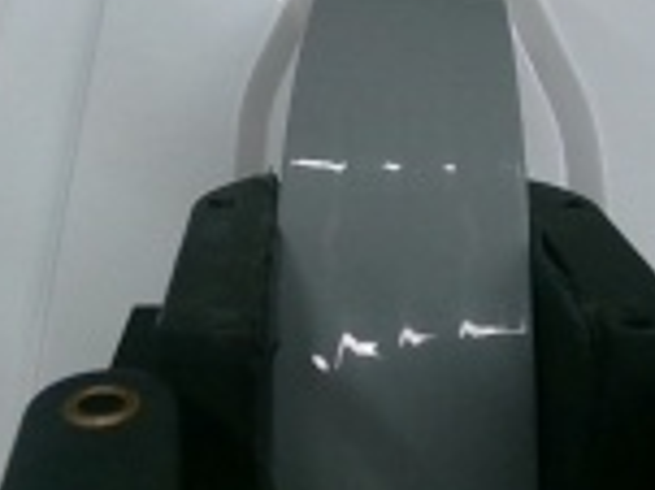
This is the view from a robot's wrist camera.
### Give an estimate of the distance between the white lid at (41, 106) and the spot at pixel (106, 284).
35 millimeters

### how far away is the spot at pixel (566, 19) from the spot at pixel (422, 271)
87 millimeters

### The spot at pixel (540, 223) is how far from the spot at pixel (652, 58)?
77 millimeters

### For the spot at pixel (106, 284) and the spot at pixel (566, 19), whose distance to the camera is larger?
the spot at pixel (566, 19)

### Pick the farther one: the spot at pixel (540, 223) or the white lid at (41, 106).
the white lid at (41, 106)

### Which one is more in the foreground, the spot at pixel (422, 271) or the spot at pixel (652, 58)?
the spot at pixel (422, 271)

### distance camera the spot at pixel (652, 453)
78 millimeters

